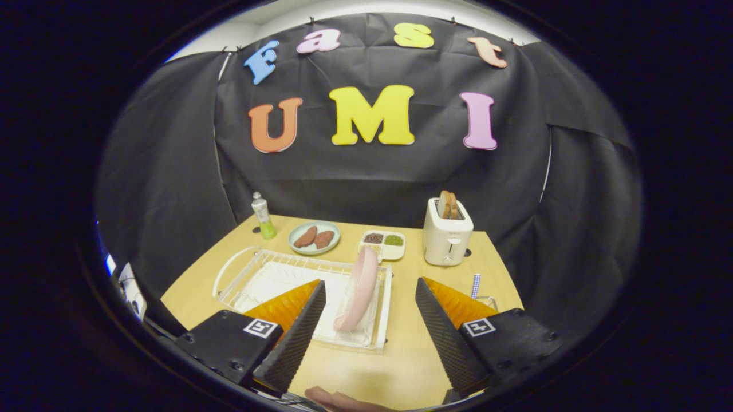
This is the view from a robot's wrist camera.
How far away from the viewer does the small divided tray at (383, 244) sit?
A: 0.292 meters
B: 0.626 meters
B: 0.626 meters
What depth would a depth sensor at the camera report for the white toaster at (446, 231)?
A: 0.477 meters
B: 0.691 meters
A: 0.477 meters
Tell me: the spot at pixel (292, 184) or the small bottle at (263, 216), which is nearer the camera?
A: the spot at pixel (292, 184)
B: the small bottle at (263, 216)
B: the small bottle at (263, 216)
which is deeper the spot at pixel (405, 302) or the spot at pixel (475, 155)
A: the spot at pixel (475, 155)
B: the spot at pixel (405, 302)
A: the spot at pixel (475, 155)
